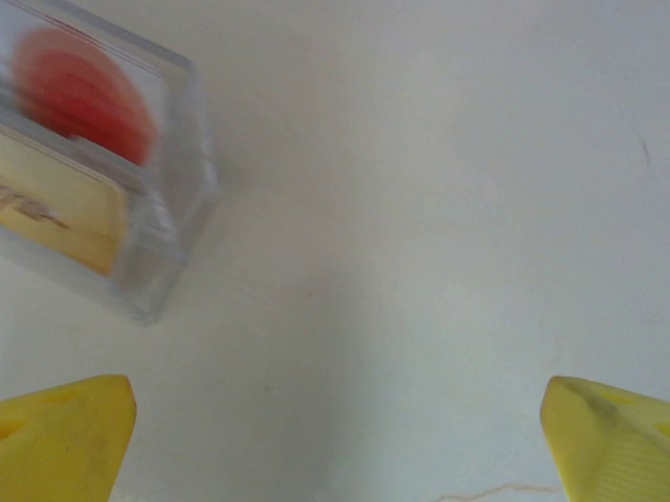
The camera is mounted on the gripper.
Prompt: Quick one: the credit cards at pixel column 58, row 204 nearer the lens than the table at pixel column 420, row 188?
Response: yes

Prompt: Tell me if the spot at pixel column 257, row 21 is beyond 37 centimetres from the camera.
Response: no

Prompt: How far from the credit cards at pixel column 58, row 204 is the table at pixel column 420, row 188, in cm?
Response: 13.2

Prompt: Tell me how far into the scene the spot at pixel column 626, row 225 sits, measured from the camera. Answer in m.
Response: 0.171

